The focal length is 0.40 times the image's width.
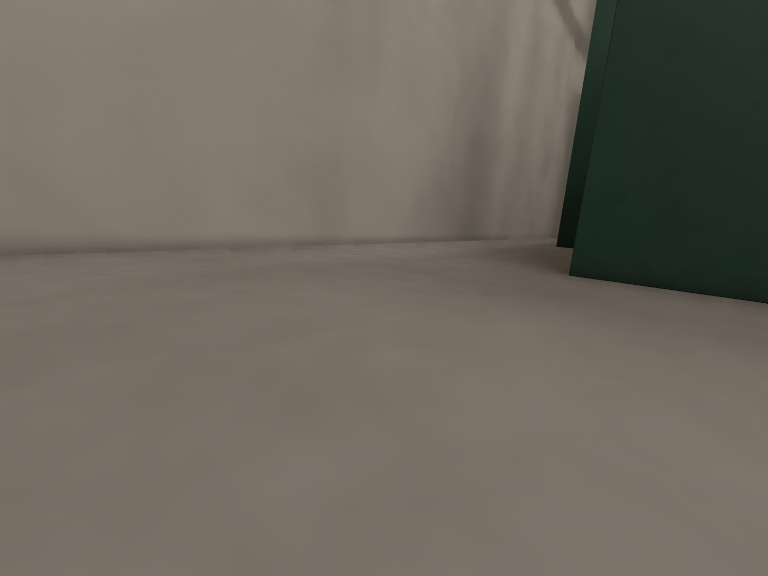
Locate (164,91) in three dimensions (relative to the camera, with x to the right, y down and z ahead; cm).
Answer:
(-41.0, -36.7, 61.7)

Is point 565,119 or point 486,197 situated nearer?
point 486,197

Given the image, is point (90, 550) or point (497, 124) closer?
point (90, 550)

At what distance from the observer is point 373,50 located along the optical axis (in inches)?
38.35

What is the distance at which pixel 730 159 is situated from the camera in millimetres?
482

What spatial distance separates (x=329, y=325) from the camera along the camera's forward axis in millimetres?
274

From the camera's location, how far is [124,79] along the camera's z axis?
0.572 metres

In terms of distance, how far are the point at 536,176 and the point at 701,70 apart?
186.0cm

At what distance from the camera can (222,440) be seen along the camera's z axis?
0.431 feet

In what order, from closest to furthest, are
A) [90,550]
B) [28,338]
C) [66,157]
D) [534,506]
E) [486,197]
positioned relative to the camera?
[90,550] → [534,506] → [28,338] → [66,157] → [486,197]

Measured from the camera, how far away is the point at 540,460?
0.131 m

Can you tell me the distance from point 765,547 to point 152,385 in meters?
0.244

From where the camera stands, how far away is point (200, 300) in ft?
1.069

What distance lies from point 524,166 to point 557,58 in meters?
0.774

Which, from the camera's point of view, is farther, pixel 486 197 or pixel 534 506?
pixel 486 197

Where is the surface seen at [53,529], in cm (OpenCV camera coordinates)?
(-9.2, 6.7, 9.2)

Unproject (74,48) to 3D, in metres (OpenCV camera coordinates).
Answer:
(-0.488, -0.378, 0.521)

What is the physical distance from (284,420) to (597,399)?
16.4 cm

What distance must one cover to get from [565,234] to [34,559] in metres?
1.745

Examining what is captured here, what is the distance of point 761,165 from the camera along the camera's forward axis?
0.464 meters

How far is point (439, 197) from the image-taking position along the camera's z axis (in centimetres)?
137.8

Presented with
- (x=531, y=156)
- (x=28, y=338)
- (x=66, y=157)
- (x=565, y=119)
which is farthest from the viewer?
(x=565, y=119)

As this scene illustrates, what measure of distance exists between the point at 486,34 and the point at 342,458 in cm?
180.1
